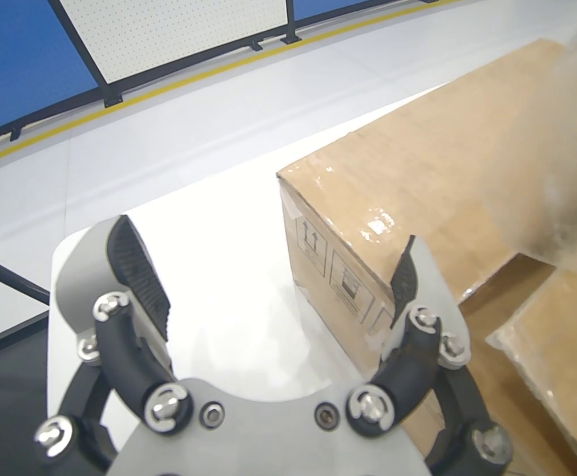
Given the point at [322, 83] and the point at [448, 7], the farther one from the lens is the point at [448, 7].
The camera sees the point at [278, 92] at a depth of 1.69 m.
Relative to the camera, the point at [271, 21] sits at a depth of 1.96 m.
